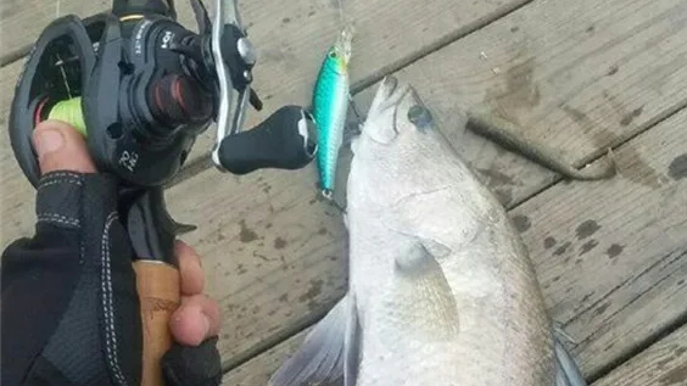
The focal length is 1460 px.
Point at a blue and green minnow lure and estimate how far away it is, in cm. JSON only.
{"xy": [331, 108], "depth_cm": 72.0}
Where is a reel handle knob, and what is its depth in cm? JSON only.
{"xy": [269, 144], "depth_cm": 60.4}
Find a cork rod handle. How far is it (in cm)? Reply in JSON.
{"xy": [154, 351], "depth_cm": 66.9}
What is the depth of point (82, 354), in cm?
63.5
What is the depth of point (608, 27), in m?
0.87
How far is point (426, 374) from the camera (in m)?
0.70
